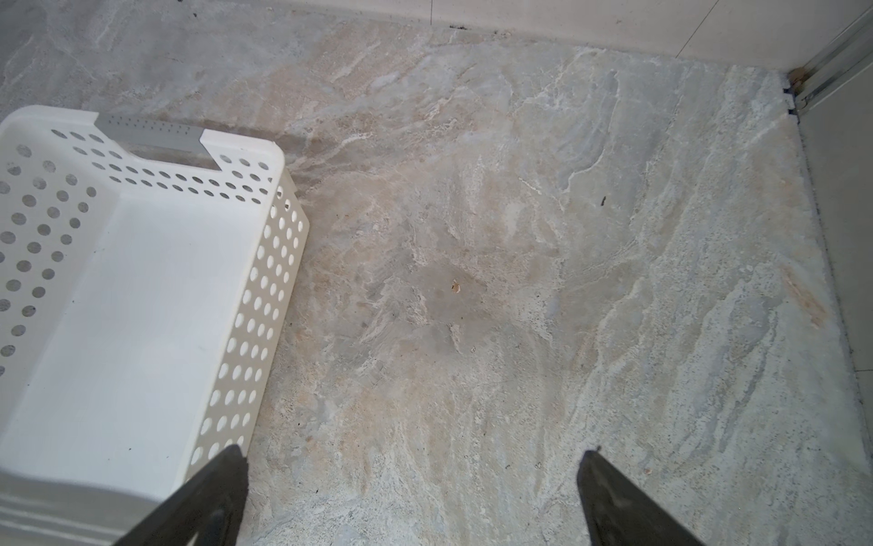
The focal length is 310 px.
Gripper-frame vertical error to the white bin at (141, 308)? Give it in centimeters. 5.3 down
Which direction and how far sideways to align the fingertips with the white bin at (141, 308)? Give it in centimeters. 25.6 left
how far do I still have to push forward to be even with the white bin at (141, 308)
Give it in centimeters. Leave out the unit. 16.8
